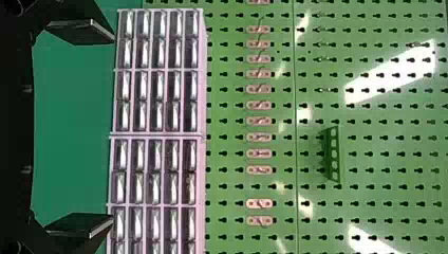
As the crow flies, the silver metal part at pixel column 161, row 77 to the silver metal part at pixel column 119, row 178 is 262 millimetres.
